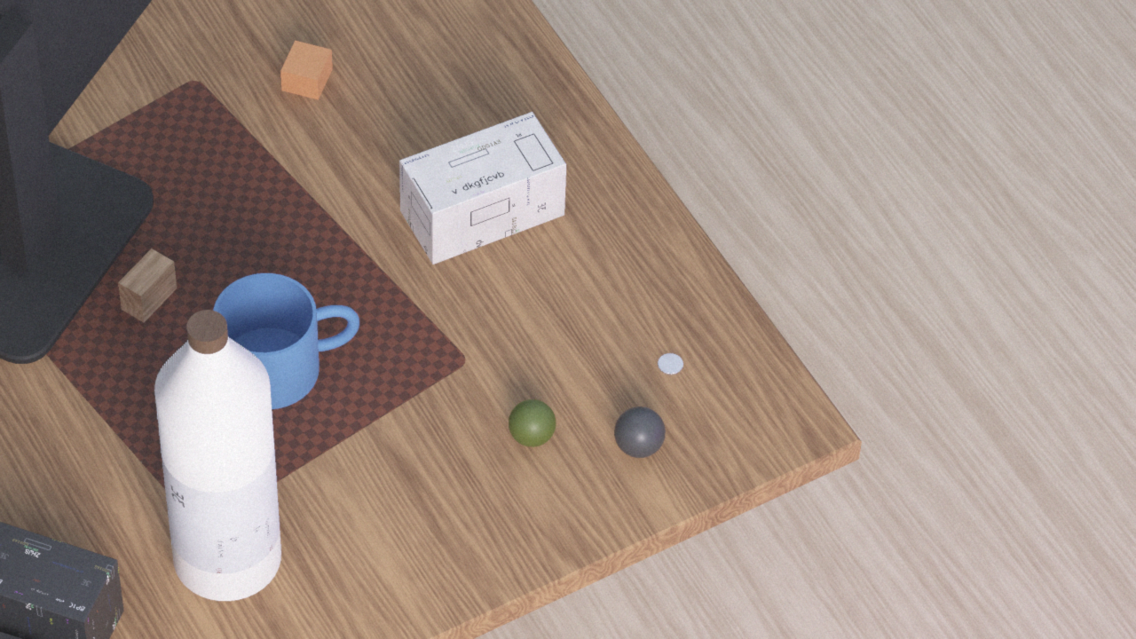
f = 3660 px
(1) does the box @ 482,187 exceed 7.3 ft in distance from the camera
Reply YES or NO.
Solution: YES
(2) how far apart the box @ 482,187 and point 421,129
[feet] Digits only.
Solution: 0.5
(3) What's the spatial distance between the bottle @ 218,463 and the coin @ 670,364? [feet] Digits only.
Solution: 1.6
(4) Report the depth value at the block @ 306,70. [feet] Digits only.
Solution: 10.7
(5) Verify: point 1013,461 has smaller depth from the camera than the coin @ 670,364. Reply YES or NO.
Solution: NO
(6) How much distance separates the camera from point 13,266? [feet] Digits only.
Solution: 10.3
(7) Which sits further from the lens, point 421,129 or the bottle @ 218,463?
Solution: point 421,129
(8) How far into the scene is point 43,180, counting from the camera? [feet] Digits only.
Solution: 10.2
